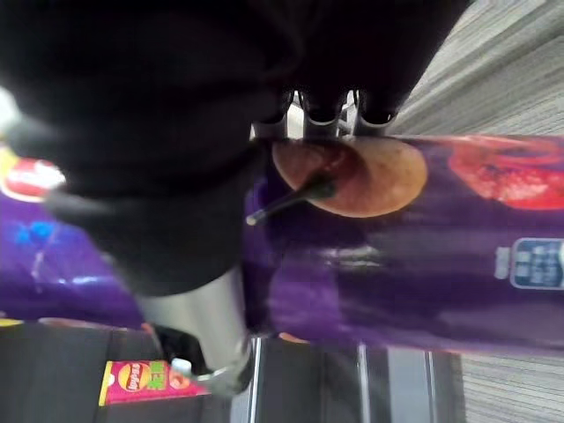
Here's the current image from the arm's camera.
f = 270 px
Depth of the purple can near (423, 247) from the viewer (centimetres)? 7.6 cm from the camera.
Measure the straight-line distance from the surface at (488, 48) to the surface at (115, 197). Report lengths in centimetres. ~92.8 cm
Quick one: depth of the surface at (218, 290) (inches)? Its depth is about 2.6 in.
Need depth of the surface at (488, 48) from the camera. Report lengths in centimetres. 65.4 cm from the camera.
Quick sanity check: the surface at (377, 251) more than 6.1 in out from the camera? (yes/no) No.
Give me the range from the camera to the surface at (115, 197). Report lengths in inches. 2.0 in, roughly.
